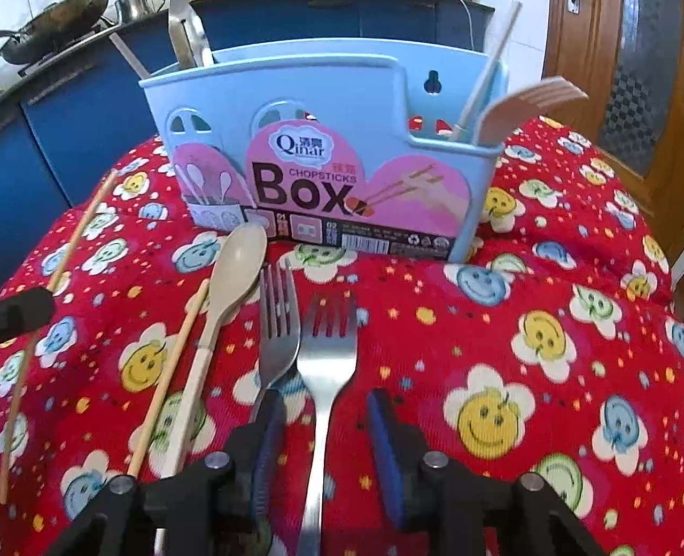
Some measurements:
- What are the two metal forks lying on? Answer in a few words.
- On the red patterned cloth
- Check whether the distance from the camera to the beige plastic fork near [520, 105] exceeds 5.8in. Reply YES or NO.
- NO
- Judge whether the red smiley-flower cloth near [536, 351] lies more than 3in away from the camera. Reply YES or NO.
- YES
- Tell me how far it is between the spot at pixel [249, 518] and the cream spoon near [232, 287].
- 4.5in
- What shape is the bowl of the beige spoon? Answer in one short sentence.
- The bowl of the spoon is oval.
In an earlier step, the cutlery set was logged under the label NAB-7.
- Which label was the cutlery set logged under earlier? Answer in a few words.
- Label NAB-7
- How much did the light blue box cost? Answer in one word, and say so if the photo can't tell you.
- Unknown
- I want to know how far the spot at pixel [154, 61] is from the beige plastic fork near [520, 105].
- 27.4in
